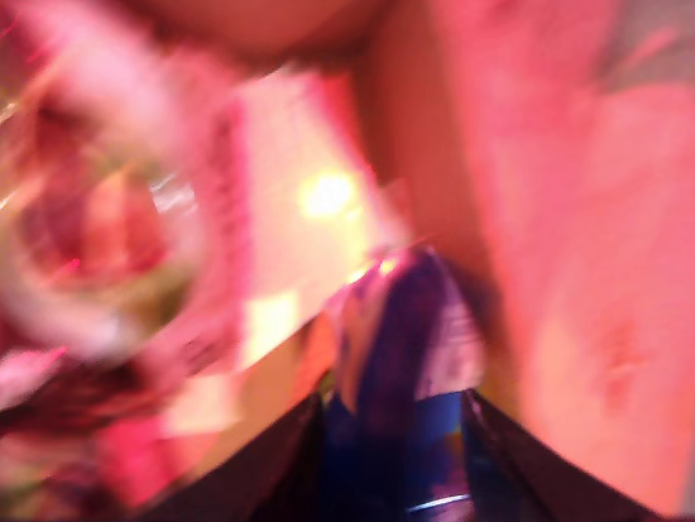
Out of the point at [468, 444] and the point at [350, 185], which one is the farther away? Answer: The farther one is the point at [350, 185].
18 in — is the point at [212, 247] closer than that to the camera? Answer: Yes
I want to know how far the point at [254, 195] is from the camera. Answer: Somewhere near 7.7 in.
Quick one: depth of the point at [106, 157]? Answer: It's roughly 7.3 in from the lens.
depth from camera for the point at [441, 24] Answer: 8.8 in, roughly.
